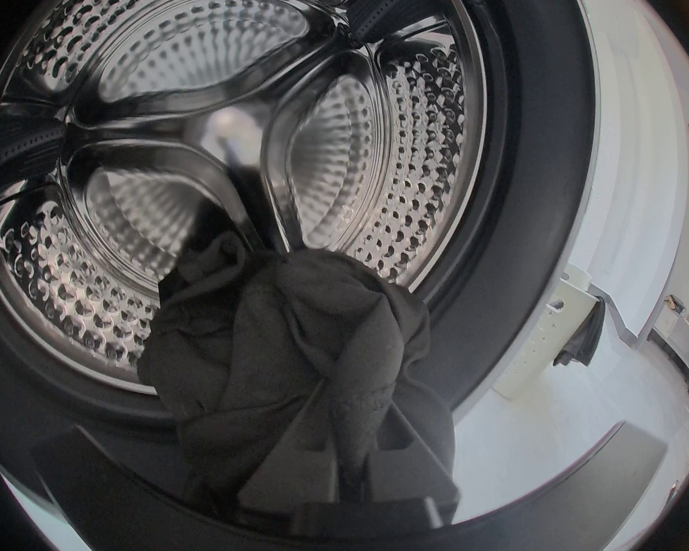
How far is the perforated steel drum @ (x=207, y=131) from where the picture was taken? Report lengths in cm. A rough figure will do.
Around 16 cm.

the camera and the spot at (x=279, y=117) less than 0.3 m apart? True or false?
True.

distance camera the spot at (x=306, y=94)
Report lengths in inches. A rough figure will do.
Around 8 in.

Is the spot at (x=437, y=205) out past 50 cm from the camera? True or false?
False.

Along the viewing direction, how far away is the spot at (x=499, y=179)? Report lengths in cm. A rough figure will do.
Around 10 cm.

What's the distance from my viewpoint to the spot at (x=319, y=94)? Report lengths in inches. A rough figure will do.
Around 8 in.

